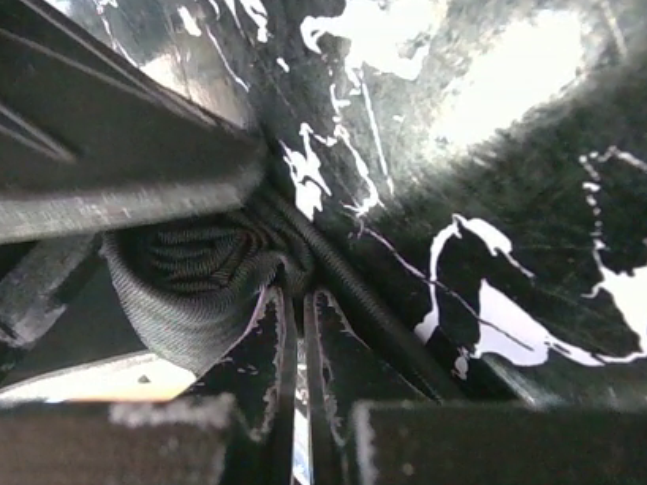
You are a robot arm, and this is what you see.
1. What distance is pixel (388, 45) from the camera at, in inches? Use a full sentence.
Pixel (388, 45) sits 2.8 inches from the camera.
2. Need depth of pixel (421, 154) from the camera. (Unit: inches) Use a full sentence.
The z-distance from the camera to pixel (421, 154) is 3.2 inches.
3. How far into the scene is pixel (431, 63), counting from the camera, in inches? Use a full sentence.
The range from the camera to pixel (431, 63) is 2.7 inches.
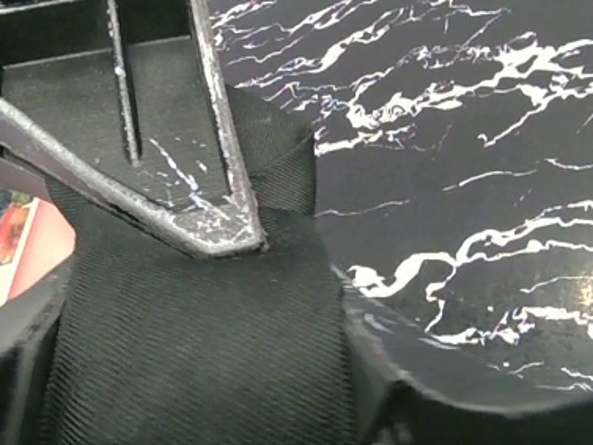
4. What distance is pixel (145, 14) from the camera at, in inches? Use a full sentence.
Pixel (145, 14) sits 6.2 inches from the camera.
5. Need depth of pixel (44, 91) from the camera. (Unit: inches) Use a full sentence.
The z-distance from the camera to pixel (44, 91) is 5.9 inches.
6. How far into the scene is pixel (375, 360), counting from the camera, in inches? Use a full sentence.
The range from the camera to pixel (375, 360) is 4.1 inches.
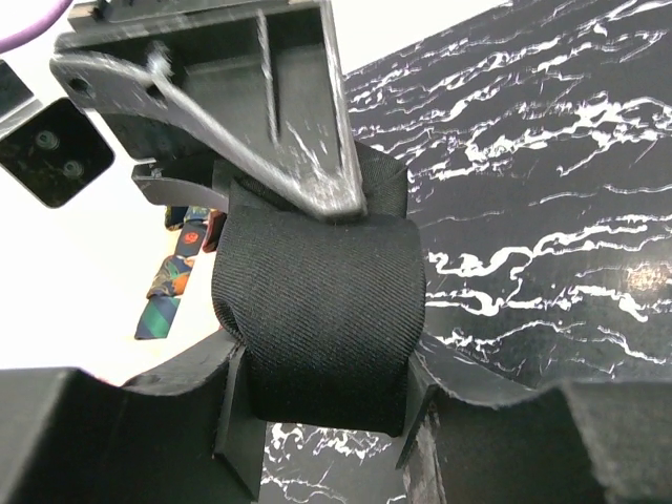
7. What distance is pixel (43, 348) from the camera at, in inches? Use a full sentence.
Pixel (43, 348) sits 20.6 inches from the camera.
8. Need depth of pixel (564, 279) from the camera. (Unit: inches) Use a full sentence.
The z-distance from the camera to pixel (564, 279) is 12.9 inches.
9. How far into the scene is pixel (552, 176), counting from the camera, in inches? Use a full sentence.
The range from the camera to pixel (552, 176) is 14.9 inches.
